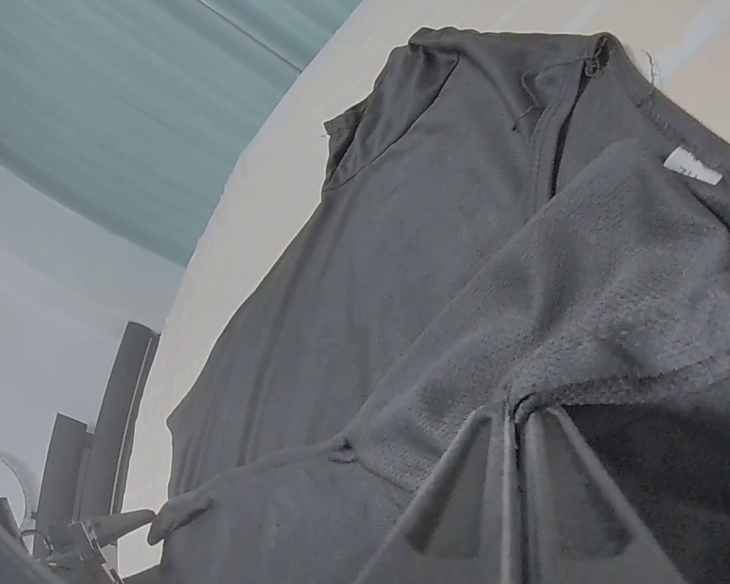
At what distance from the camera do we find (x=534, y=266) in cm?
11.0

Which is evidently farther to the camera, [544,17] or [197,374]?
[197,374]

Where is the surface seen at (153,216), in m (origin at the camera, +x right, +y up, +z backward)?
(-1.228, 0.371, -2.238)

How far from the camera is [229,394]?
37.3 cm

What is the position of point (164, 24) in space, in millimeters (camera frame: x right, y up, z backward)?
(-914, 1007, -1396)

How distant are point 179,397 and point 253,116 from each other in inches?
57.31

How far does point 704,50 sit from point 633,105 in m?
0.036

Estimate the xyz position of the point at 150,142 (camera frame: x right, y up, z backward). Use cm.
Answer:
(-109.6, 66.1, -184.8)

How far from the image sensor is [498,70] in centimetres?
17.1

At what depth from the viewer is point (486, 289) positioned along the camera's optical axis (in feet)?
0.406

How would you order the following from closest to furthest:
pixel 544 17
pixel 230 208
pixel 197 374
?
pixel 544 17
pixel 197 374
pixel 230 208

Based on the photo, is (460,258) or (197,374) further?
(197,374)

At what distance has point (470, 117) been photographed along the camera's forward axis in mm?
200

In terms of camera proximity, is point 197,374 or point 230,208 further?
point 230,208

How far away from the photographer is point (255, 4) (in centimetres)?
133.0

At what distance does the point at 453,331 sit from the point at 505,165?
0.269 feet

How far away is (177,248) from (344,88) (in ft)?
7.308

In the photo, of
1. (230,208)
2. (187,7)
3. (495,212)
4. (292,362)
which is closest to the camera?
(495,212)

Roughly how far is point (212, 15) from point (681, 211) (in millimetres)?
1816

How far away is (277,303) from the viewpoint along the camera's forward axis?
350mm

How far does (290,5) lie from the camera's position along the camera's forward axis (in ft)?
4.351

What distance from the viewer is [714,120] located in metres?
0.081

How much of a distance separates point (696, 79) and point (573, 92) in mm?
55
